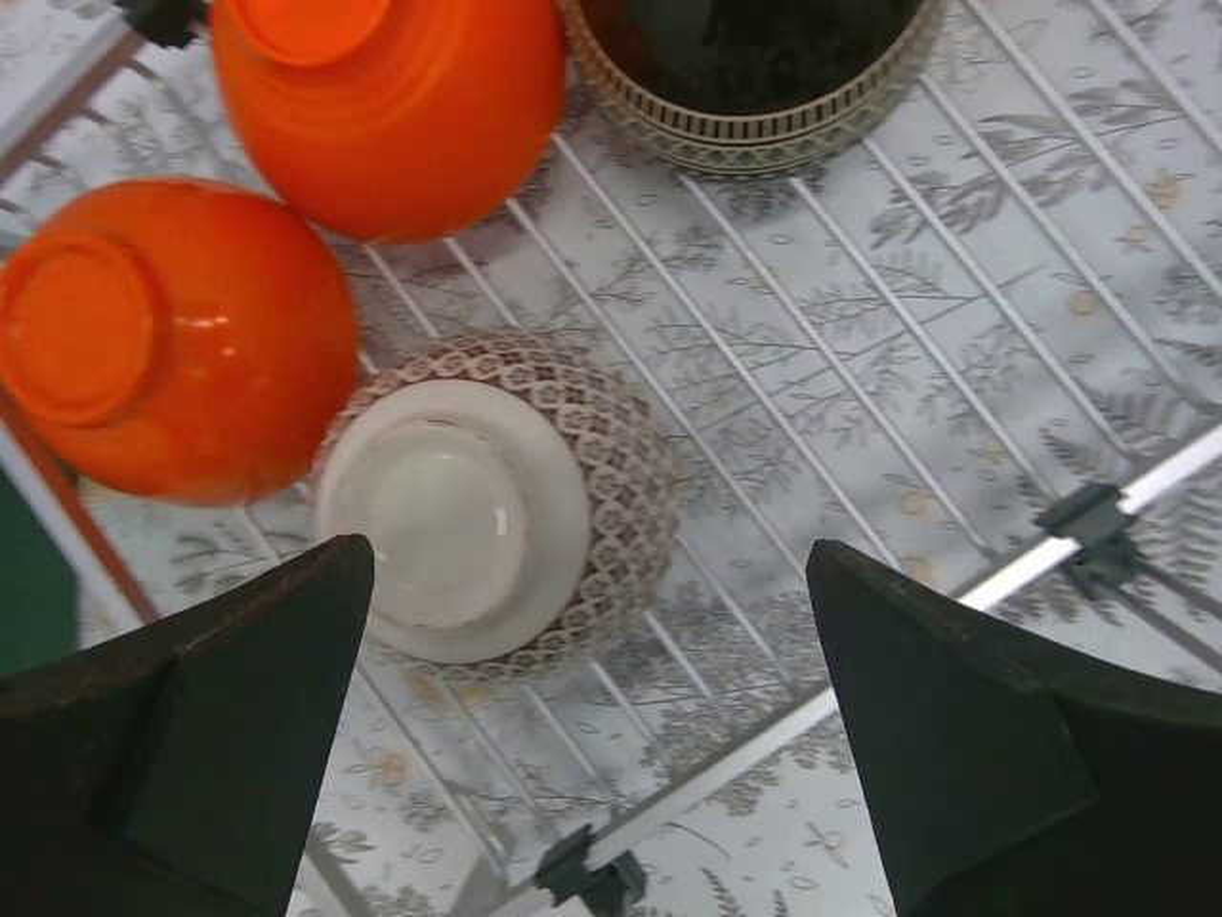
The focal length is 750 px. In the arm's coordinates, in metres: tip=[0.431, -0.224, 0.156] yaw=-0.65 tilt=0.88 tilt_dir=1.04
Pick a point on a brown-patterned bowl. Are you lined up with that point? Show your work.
Brown-patterned bowl: pixel (503, 469)
Going straight down, the gripper lands at: (615, 536)
Gap right in the picture ~ -0.023 m
Gap up in the picture ~ 0.017 m
Picture right, in the arm's axes = (cos(yaw), sin(yaw)) = (cos(-0.65), sin(-0.65)) = (0.796, -0.605)
Picture up, in the arm's axes = (-sin(yaw), cos(yaw)) = (0.605, 0.796)
Move = gap right * picture right + gap up * picture up = -0.023 * (0.796, -0.605) + 0.017 * (0.605, 0.796) = (-0.008, 0.027) m
Goal = tip + move = (0.431, -0.224) + (-0.008, 0.027) = (0.423, -0.197) m
Length of the move = sqrt((-0.008)**2 + 0.027**2) = 0.028 m
Lined up (within 0.02 m)? 0.028 >= 0.02, so no
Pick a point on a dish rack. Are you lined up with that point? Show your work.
Dish rack: pixel (592, 851)
Going straight down, the gripper lands at: (615, 536)
Gap right in the picture ~ -0.009 m
Gap up in the picture ~ -0.096 m
Picture right, in the arm's axes = (cos(yaw), sin(yaw)) = (cos(-0.65), sin(-0.65)) = (0.796, -0.605)
Picture up, in the arm's axes = (-sin(yaw), cos(yaw)) = (0.605, 0.796)
Move = gap right * picture right + gap up * picture up = -0.009 * (0.796, -0.605) + (-0.096) * (0.605, 0.796) = (-0.065, -0.071) m
Goal = tip + move = (0.431, -0.224) + (-0.065, -0.071) = (0.366, -0.295) m
Length of the move = sqrt((-0.065)**2 + (-0.071)**2) = 0.096 m
Lined up (within 0.02 m)? 0.096 >= 0.02, so no
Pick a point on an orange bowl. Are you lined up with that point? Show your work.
Orange bowl: pixel (180, 323)
Going straight down, the gripper lands at: (615, 536)
Gap right in the picture ~ -0.117 m
Gap up in the picture ~ 0.055 m
Picture right, in the arm's axes = (cos(yaw), sin(yaw)) = (cos(-0.65), sin(-0.65)) = (0.796, -0.605)
Picture up, in the arm's axes = (-sin(yaw), cos(yaw)) = (0.605, 0.796)
Move = gap right * picture right + gap up * picture up = -0.117 * (0.796, -0.605) + 0.055 * (0.605, 0.796) = (-0.060, 0.115) m
Goal = tip + move = (0.431, -0.224) + (-0.060, 0.115) = (0.371, -0.109) m
Length of the move = sqrt((-0.060)**2 + 0.115**2) = 0.130 m
Lined up (within 0.02 m)? 0.130 >= 0.02, so no
